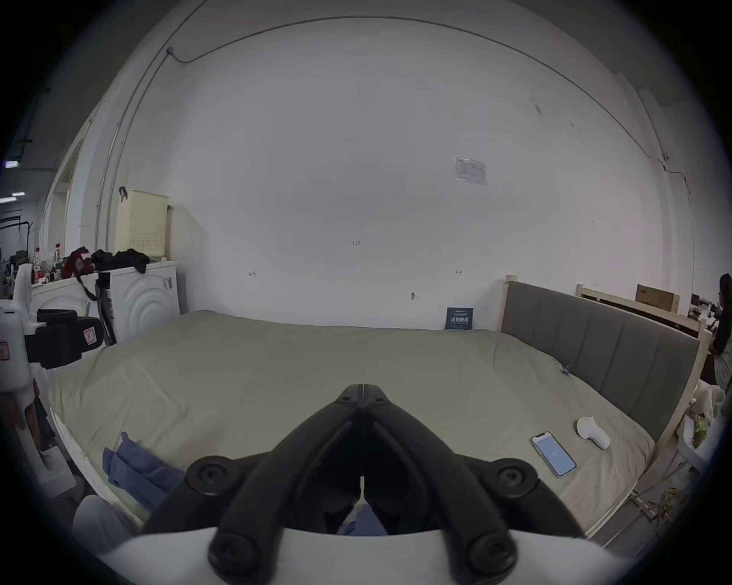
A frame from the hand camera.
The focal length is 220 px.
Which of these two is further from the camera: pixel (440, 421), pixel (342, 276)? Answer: pixel (342, 276)
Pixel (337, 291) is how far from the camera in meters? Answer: about 1.22 metres
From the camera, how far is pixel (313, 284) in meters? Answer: about 1.22 metres
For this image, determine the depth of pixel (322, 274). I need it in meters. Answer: about 1.21 metres
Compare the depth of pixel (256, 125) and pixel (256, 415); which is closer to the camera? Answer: pixel (256, 415)
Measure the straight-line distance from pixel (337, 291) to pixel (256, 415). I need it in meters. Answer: about 0.85 metres
